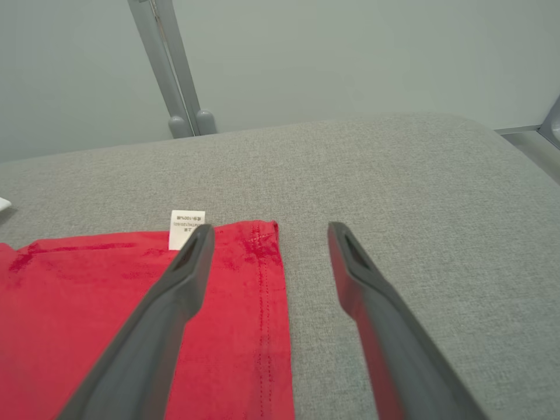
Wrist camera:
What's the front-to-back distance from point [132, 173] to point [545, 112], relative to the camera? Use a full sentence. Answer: The distance from the camera to point [545, 112] minus the distance to point [132, 173] comes out to 473 mm.
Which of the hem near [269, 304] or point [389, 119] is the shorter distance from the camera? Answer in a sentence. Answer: The nearer to the camera, of the hem near [269, 304] and point [389, 119], is the hem near [269, 304].
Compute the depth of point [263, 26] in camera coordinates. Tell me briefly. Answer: The distance between the lens and point [263, 26] is 526 mm.
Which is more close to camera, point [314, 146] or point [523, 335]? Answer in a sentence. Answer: Between point [314, 146] and point [523, 335], the one closer to the camera is point [523, 335].
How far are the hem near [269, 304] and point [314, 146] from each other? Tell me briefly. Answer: The hem near [269, 304] and point [314, 146] are 190 mm apart.
